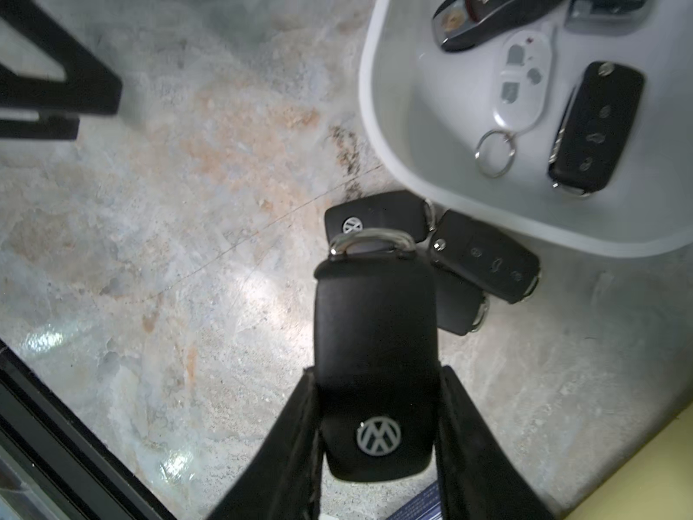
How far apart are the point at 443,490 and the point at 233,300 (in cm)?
17.7

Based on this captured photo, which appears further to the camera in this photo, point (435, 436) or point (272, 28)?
point (272, 28)

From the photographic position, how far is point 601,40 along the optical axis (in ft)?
0.544

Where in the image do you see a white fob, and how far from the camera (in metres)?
(521,81), 0.168 metres

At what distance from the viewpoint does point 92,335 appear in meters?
0.232

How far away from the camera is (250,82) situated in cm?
21.6

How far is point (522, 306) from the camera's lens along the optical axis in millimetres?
179

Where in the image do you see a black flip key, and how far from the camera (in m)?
(596, 128), 0.155 m

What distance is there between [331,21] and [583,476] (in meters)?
0.325

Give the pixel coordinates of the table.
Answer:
(176, 225)

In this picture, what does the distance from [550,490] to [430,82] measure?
0.255 metres

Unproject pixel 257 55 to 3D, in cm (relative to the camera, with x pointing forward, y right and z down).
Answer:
(21.5, -6.3, -13.7)

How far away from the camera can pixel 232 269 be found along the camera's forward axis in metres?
0.215

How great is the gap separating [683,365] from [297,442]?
0.782 feet

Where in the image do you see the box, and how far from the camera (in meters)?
[428, 134], 0.186 meters

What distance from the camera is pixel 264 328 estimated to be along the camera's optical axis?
0.210 meters

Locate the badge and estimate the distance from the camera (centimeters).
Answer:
(378, 438), 7.5 centimeters

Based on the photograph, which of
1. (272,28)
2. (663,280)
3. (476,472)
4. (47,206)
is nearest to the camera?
(476,472)

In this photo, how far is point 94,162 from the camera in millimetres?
235

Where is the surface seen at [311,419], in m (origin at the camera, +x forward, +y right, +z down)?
(0.072, -0.008, 0.036)

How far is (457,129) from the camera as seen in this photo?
18.2 centimetres

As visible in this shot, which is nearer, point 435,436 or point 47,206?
point 435,436
